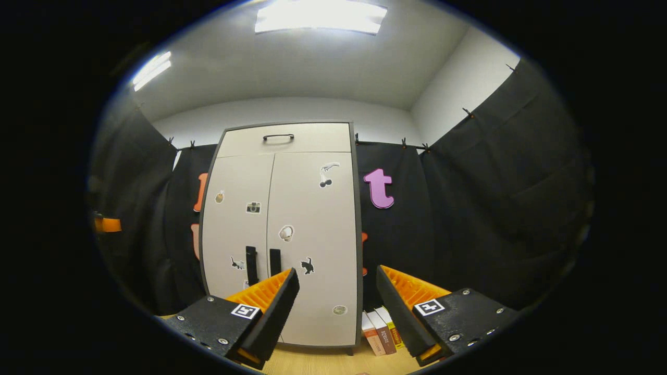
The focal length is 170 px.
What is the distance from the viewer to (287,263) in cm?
40.9

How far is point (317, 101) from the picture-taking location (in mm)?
2072

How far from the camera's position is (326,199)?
19.46 inches

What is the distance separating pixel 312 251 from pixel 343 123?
533 mm

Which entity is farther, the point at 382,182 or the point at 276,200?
the point at 382,182

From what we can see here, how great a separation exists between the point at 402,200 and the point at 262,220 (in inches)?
35.14

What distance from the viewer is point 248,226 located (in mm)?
444

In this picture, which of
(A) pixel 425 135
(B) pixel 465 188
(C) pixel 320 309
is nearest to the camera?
(C) pixel 320 309

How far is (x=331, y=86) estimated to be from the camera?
1.876m

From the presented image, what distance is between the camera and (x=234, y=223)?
44.4 centimetres

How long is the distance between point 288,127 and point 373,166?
72.1 centimetres

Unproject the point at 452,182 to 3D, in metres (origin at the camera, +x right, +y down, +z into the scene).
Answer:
(0.762, -0.069, 0.883)

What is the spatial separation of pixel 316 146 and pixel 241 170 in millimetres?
279

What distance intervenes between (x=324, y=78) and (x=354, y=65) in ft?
1.475

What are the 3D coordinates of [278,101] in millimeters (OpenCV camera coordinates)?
(-814, -1490, 2006)

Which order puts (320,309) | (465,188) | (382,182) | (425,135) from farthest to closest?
(425,135) > (382,182) > (465,188) > (320,309)

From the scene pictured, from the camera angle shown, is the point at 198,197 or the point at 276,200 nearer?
the point at 276,200

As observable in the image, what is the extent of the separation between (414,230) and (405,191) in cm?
30.7

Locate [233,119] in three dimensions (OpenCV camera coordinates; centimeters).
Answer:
(-141.2, -113.9, 181.4)

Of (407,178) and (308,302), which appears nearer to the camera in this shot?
(308,302)

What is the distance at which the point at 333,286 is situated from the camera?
1.331 ft

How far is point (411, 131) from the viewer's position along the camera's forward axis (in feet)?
6.705

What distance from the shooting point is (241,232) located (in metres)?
0.437
